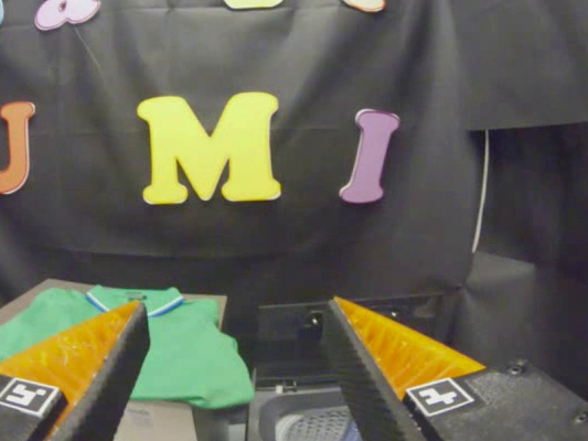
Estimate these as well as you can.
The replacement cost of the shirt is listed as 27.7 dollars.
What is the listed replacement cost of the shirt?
The listed replacement cost of the shirt is 27.7 dollars.
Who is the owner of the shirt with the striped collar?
The photo cannot tell.
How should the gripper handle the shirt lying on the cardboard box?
It should pinch a fold of the fabric gently and lift slowly to avoid snagging or stretching it.
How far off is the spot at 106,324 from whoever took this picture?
11.7 cm
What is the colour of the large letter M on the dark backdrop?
The letter M is yellow.
